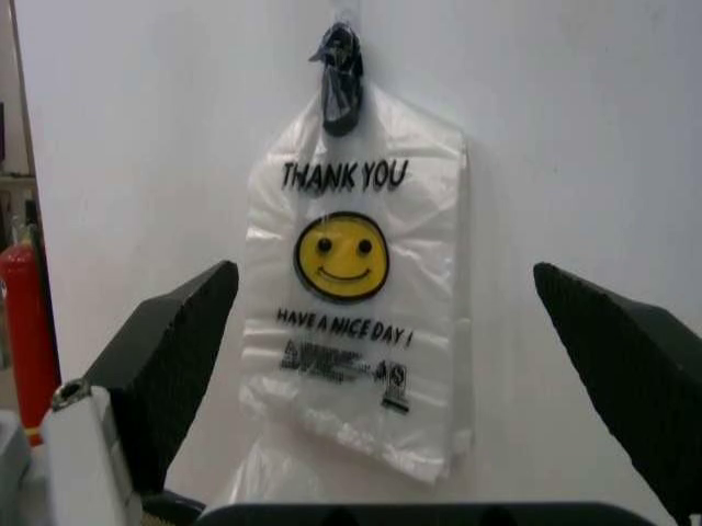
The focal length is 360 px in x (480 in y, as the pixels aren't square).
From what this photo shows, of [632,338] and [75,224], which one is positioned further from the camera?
[75,224]

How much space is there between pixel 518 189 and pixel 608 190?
85 millimetres

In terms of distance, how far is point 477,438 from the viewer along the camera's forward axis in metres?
0.44

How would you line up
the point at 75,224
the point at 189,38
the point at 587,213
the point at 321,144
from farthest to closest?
the point at 75,224
the point at 189,38
the point at 321,144
the point at 587,213

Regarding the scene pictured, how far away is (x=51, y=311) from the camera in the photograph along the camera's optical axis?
33.85 inches

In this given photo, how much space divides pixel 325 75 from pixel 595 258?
34.7 centimetres

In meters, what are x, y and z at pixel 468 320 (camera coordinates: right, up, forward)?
(0.145, -0.051, 0.430)

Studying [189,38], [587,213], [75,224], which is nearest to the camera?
[587,213]

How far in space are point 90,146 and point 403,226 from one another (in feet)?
2.19

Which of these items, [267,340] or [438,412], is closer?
[438,412]

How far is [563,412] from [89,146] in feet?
2.89

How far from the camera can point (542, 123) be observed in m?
0.38

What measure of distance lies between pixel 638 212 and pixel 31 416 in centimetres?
123.0

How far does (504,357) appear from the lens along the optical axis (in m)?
0.42

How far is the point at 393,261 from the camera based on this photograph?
1.437 ft

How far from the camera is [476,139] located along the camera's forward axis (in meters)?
0.41

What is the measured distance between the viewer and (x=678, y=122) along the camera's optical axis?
13.20 inches

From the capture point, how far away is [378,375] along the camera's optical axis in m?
0.46

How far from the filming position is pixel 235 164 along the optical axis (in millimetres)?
560

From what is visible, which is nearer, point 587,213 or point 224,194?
point 587,213

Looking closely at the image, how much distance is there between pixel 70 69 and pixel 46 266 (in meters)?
0.37

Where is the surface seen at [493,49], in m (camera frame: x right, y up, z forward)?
(0.161, 0.179, 0.395)

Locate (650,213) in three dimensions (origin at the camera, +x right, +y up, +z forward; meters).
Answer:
(0.300, 0.038, 0.350)
